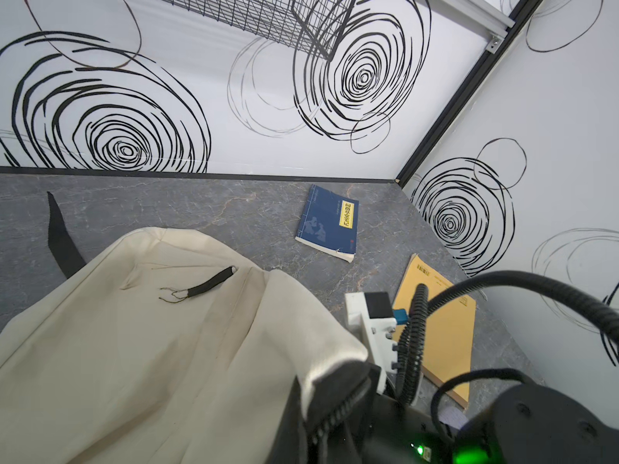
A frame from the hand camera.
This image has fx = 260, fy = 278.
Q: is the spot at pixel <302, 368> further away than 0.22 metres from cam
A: nope
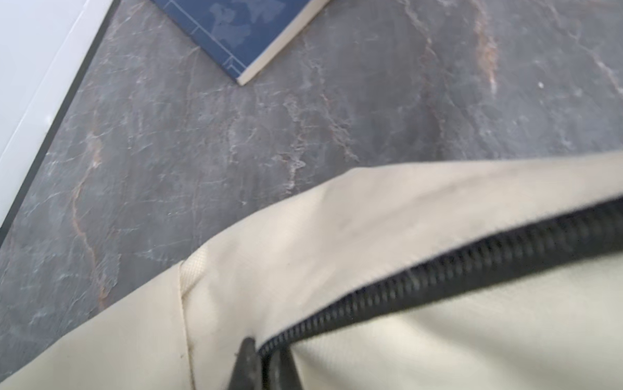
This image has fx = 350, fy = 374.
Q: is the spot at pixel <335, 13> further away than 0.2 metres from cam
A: yep
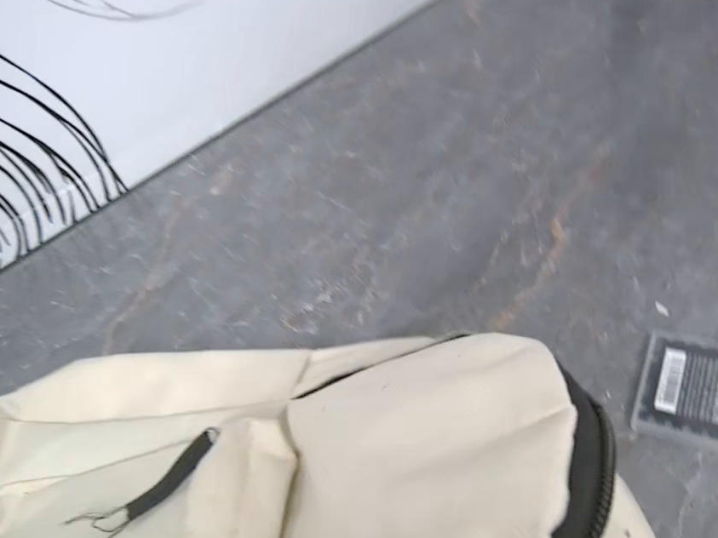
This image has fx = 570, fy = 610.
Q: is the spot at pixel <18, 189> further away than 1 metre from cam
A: nope
